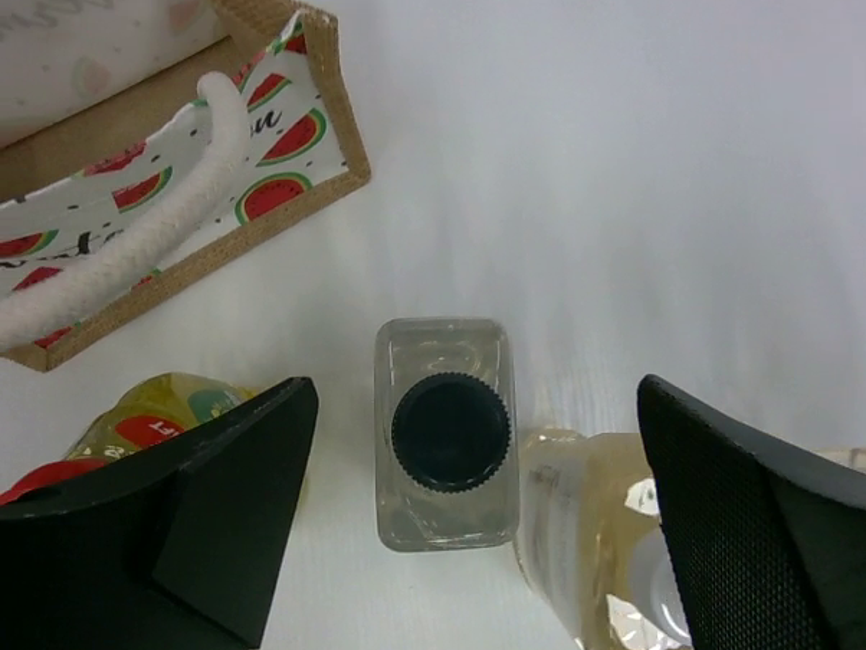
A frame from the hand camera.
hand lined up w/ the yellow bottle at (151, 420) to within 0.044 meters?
No

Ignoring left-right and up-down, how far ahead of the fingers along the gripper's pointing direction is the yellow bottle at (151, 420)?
0.007 meters

